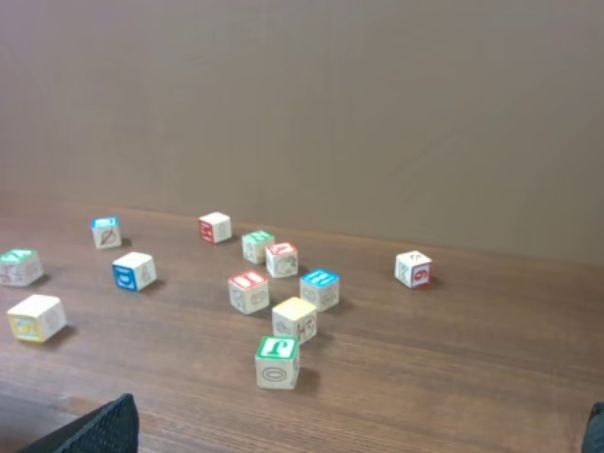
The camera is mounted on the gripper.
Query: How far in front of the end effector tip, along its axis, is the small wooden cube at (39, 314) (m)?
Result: The small wooden cube at (39, 314) is 0.270 meters ahead.
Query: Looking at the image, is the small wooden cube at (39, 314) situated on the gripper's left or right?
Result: left
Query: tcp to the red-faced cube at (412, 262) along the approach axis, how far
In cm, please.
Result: About 39.6 centimeters.
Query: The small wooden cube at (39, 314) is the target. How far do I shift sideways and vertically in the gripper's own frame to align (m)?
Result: The alignment correction needed for the small wooden cube at (39, 314) in gripper coordinates is 0.285 meters to the left and 0.143 meters down.
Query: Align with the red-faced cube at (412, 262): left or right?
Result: Pretty sure it's right.
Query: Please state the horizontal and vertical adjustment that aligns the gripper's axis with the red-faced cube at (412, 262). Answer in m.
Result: To line the gripper up with the red-faced cube at (412, 262) in its own frame, it should move 0.054 meters to the right and 0.152 meters down.
